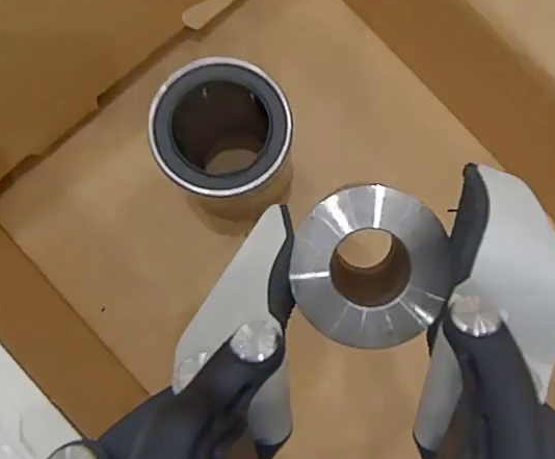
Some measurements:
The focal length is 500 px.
The range from the camera to pixel (x=27, y=308) is 21.5 centimetres.
Measured from the camera, pixel (x=91, y=259) is 25.0 centimetres away.
The straight-line distance between pixel (x=316, y=339) and pixel (x=27, y=308) is 12.2 centimetres.
Going straight from pixel (x=204, y=39) to pixel (x=477, y=59) covers 13.4 centimetres.
A string stretched from pixel (x=513, y=171) to pixel (x=91, y=259) would measure 21.0 centimetres.
